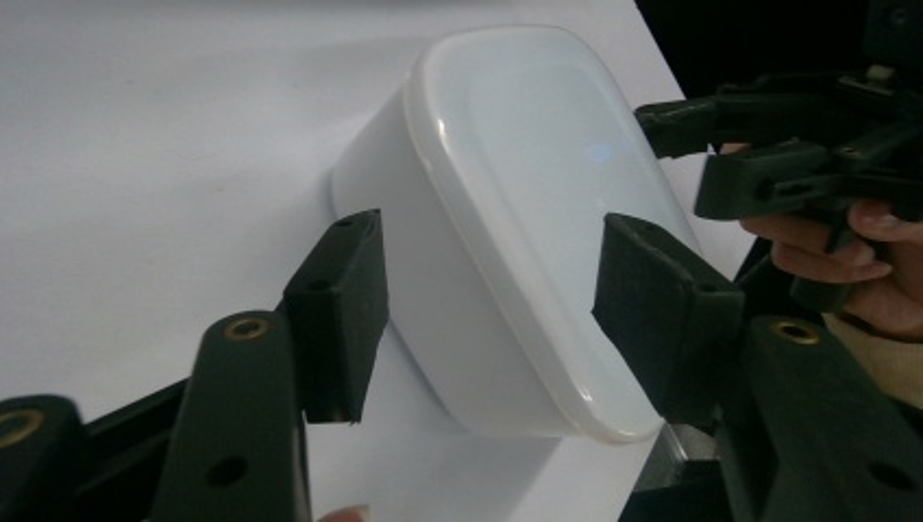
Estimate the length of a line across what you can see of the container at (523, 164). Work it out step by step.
Real size: about 11.0 cm
Opposite edges: (425, 53), (632, 443)
Size in the image = sqrt((632 - 425)^2 + (443 - 53)^2) = 442 px
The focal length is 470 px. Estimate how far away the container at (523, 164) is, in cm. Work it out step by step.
Distance = focal length * real size / size in the image = 470 * 11.0 / 442 = 11.7 cm
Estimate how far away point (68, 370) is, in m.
0.10
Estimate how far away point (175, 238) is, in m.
0.12
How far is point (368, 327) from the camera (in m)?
0.09
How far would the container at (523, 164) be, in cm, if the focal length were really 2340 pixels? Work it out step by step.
Distance = focal length * real size / size in the image = 2340 * 11.0 / 442 = 58.2 cm
